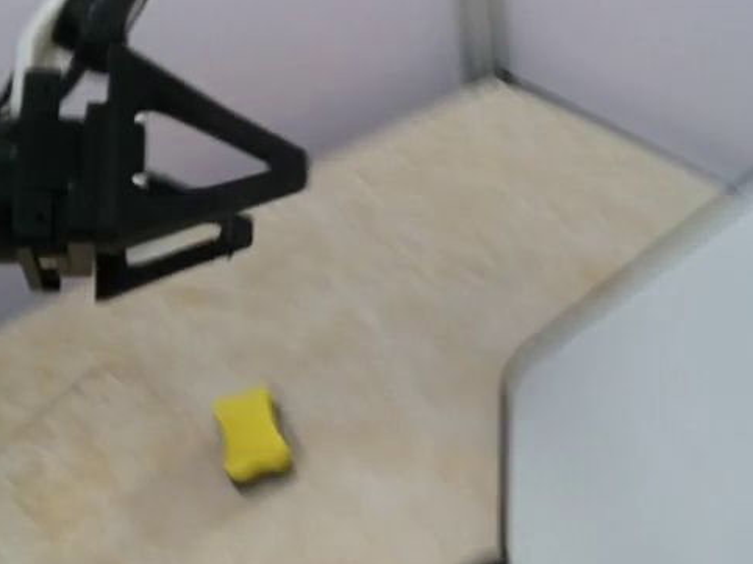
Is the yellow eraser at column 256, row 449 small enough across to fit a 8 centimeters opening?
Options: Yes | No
Yes
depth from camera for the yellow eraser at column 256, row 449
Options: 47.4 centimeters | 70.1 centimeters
47.4 centimeters
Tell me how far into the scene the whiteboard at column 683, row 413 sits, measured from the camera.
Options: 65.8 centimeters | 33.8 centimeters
33.8 centimeters
